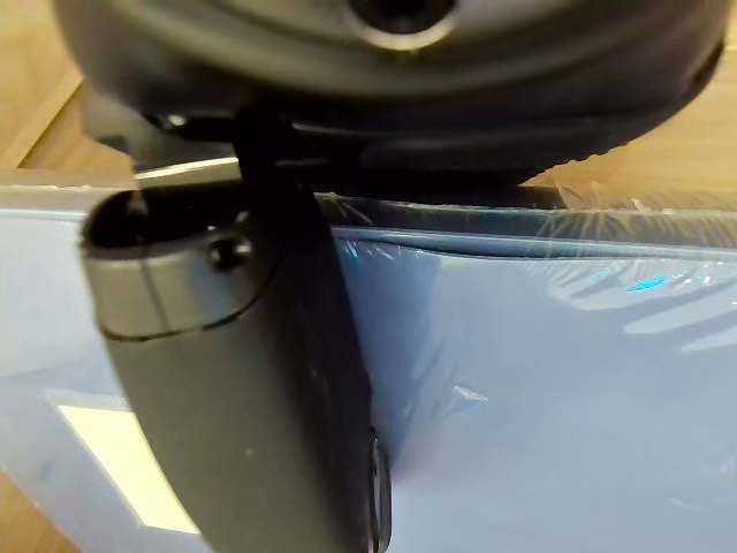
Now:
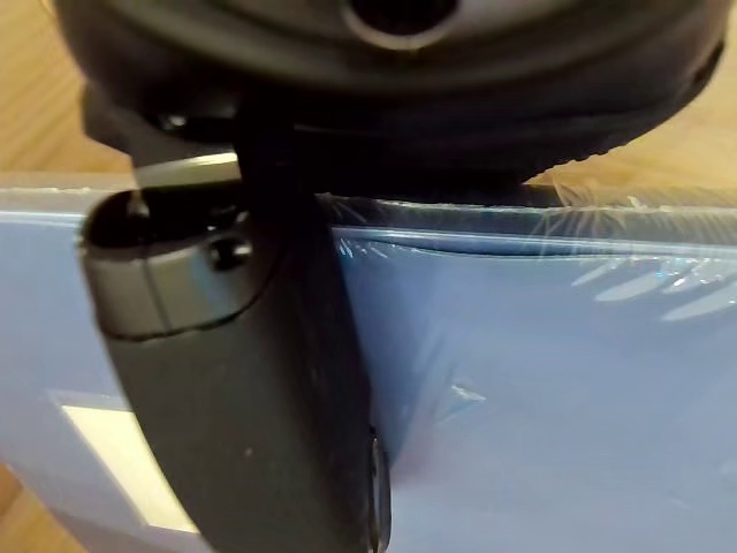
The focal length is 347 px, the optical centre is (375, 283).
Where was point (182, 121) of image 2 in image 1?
on the gripper
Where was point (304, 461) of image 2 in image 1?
on the gripper
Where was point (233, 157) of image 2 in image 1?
moved
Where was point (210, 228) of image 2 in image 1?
on the gripper
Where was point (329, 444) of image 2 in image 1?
on the gripper
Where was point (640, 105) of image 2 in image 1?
on the gripper
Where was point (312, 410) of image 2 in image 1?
on the gripper
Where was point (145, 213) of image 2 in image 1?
on the gripper
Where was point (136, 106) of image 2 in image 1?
on the gripper
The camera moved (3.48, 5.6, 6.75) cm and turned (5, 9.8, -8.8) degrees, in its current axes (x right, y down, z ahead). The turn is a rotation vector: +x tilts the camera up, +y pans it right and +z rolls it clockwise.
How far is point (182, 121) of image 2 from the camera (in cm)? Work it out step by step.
Same point in image 1: it moves with the camera, so can't triangulate
Depth ≈ 5.1 cm
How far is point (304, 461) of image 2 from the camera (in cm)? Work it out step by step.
Same point in image 1: it moves with the camera, so can't triangulate
Depth ≈ 6.3 cm
